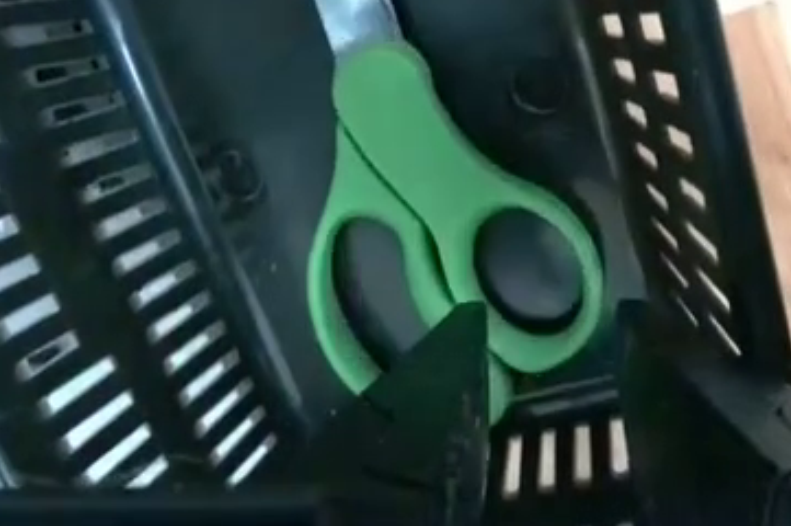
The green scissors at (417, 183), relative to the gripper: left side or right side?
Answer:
left
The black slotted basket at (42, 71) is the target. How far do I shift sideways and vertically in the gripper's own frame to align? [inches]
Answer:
3.4 inches left and 1.5 inches up
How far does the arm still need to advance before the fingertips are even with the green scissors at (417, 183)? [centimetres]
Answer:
approx. 3.0 centimetres
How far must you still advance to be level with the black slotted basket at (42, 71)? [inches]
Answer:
approx. 1.0 inches
